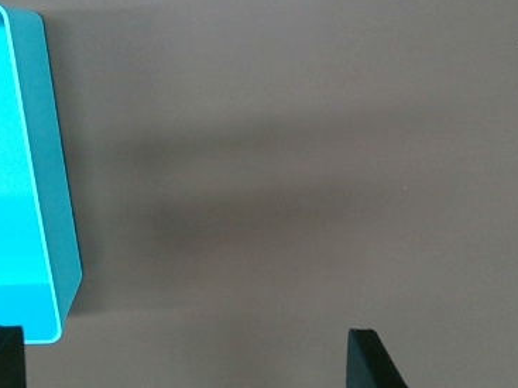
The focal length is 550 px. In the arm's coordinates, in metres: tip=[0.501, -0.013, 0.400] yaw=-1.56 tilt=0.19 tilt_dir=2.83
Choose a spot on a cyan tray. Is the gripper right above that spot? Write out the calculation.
Cyan tray: at (47, 155)
Where the gripper would land: (236, 89)
Gap right in the image ≈ -0.180 m
Gap up in the image ≈ -0.051 m
Image right, in the arm's axes = (cos(yaw), sin(yaw)) = (cos(-1.56), sin(-1.56)) = (0.011, -1.000)
Image up, in the arm's axes = (-sin(yaw), cos(yaw)) = (1.000, 0.011)
Move = gap right · image right + gap up · image up = -0.180 · (0.011, -1.000) + (-0.051) · (1.000, 0.011) = (-0.053, 0.179) m
New position = tip + move = (0.501, -0.013) + (-0.053, 0.179) = (0.448, 0.166) m
Distance to move = √((-0.053)² + 0.179²) = 0.187 m
Lined up (within 0.02 m)? 0.187 ≥ 0.02, so no
